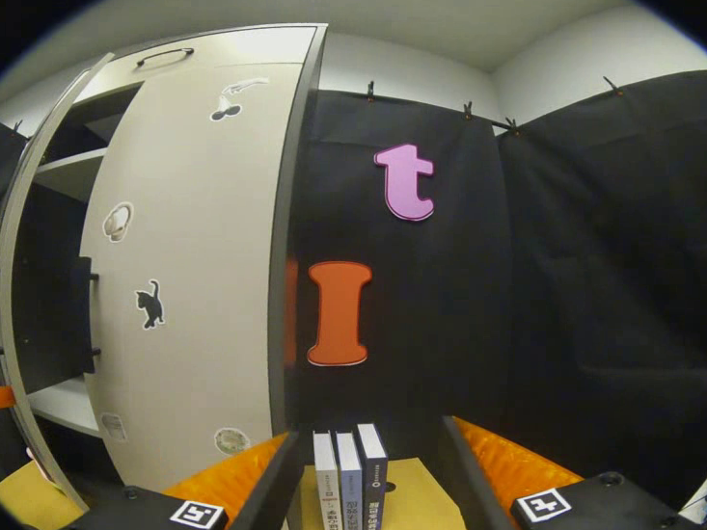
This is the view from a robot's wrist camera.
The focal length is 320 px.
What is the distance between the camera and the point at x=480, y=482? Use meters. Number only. 0.072
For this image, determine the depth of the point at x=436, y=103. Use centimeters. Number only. 116.1
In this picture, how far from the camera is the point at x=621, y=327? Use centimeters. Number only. 55.3
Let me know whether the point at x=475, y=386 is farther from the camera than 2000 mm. No.
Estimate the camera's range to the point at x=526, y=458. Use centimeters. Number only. 8.0
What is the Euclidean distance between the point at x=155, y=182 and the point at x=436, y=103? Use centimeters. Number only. 126.7
